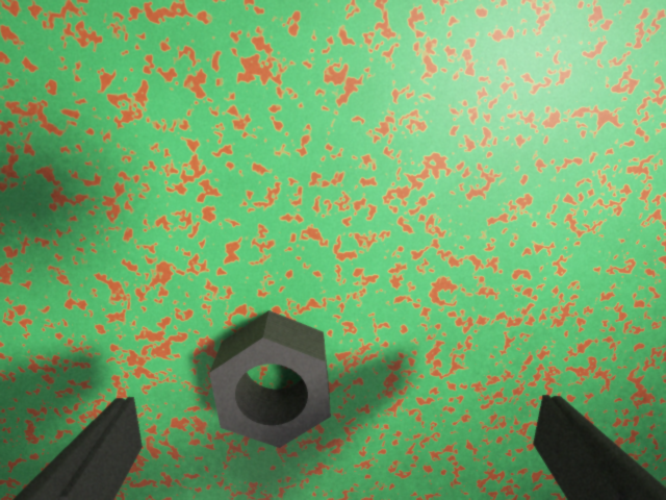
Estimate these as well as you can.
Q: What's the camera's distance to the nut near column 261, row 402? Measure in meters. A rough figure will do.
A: About 0.16 m.
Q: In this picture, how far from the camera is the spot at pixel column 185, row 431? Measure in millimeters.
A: About 171 mm.
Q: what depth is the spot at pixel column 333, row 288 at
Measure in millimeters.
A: About 154 mm.
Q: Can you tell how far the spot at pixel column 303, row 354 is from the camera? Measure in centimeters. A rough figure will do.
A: About 14 cm.
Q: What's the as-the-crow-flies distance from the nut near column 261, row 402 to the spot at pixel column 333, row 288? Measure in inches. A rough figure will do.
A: About 2 in.
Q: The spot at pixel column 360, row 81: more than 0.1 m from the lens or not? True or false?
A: True.
